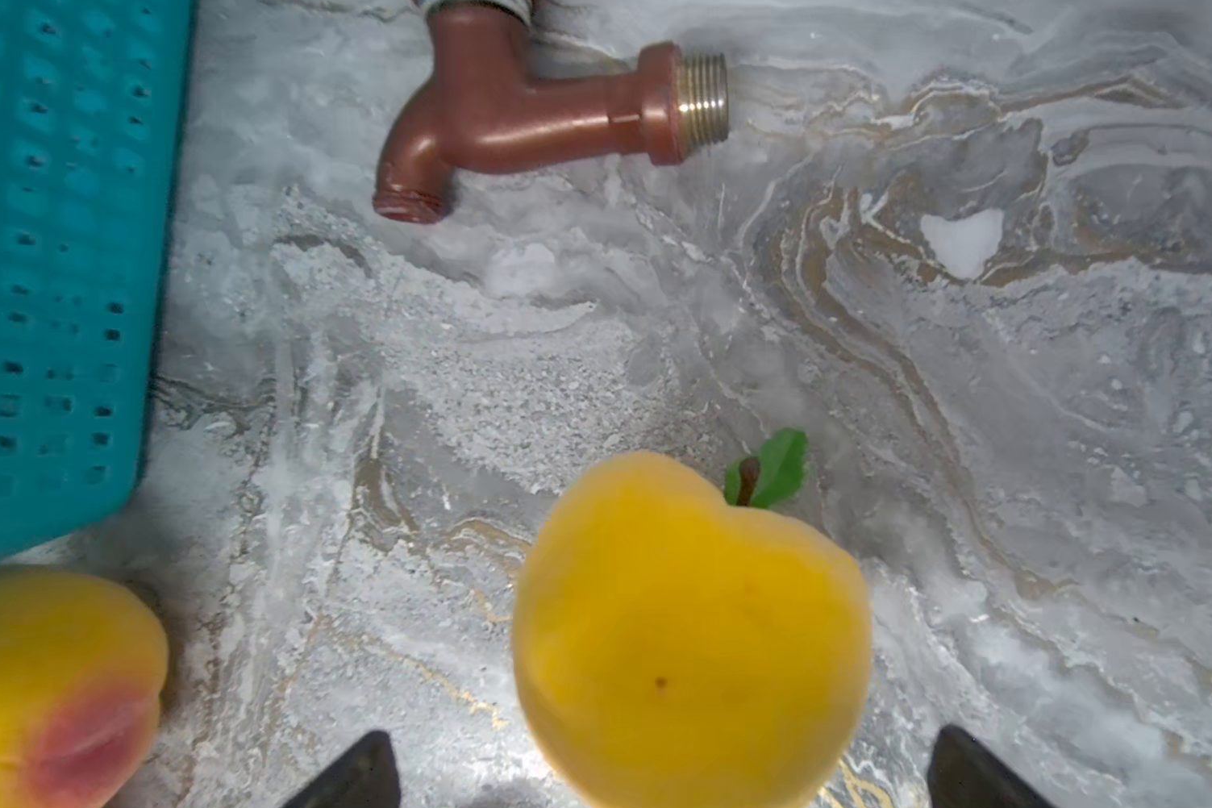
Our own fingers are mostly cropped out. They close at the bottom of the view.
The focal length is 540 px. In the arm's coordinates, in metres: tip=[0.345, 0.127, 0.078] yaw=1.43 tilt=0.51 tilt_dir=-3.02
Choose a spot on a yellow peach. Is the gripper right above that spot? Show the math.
Yellow peach: pixel (690, 650)
Where the gripper would land: (673, 762)
Error right in the picture ~ 0.002 m
Error up in the picture ~ 0.019 m
Picture right, in the arm's axes = (cos(yaw), sin(yaw)) = (cos(1.43), sin(1.43)) = (0.140, 0.990)
Picture up, in the arm's axes = (-sin(yaw), cos(yaw)) = (-0.990, 0.140)
Move = error right * picture right + error up * picture up = 0.002 * (0.140, 0.990) + 0.019 * (-0.990, 0.140) = (-0.019, 0.005) m
Target = tip + move = (0.345, 0.127) + (-0.019, 0.005) = (0.326, 0.132) m
Length of the move = sqrt((-0.019)**2 + 0.005**2) = 0.01965 m
Lined up (within 0.02 m)? 0.01965 < 0.02, so yes
